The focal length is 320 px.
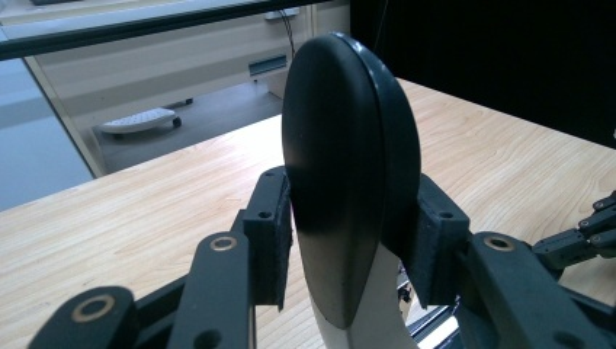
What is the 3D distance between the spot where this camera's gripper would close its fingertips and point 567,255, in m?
0.274

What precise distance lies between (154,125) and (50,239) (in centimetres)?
159.2

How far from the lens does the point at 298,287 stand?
309mm

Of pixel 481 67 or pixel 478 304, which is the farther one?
pixel 481 67

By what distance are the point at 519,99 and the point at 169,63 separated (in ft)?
4.539

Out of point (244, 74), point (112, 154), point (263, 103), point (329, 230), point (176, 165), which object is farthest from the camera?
point (263, 103)

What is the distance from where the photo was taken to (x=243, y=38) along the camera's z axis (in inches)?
57.73

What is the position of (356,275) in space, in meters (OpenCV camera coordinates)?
(0.013, 0.027, 0.084)

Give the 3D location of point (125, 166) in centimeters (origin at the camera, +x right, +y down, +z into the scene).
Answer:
(-92.3, -3.8, 158.3)

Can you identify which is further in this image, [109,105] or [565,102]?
[109,105]

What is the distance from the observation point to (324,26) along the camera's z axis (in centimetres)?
165.3

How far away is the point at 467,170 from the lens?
17.32 inches

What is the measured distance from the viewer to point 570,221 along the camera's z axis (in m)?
0.354

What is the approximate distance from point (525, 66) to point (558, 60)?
9.8cm

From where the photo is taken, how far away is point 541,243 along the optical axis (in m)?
0.288

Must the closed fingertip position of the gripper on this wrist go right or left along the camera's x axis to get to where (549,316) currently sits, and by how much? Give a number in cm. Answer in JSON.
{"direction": "right", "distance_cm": 2.9}

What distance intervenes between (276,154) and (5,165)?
3.987ft

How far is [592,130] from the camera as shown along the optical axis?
968 millimetres

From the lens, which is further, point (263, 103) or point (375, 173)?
point (263, 103)

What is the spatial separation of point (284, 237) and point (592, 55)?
1.221 m

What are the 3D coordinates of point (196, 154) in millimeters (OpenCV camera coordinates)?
(-184, -32, 518)

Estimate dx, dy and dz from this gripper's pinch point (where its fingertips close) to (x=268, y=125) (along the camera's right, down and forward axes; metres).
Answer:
(-0.085, -0.097, 0.470)

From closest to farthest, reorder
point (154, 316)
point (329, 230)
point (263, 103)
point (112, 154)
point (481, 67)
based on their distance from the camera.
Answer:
point (154, 316), point (329, 230), point (481, 67), point (112, 154), point (263, 103)

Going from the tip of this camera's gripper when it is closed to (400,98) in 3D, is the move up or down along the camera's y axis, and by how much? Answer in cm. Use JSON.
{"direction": "up", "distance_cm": 2.5}

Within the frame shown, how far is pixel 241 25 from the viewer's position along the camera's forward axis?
4.693ft

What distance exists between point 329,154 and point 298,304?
247 millimetres

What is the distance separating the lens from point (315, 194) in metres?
0.090
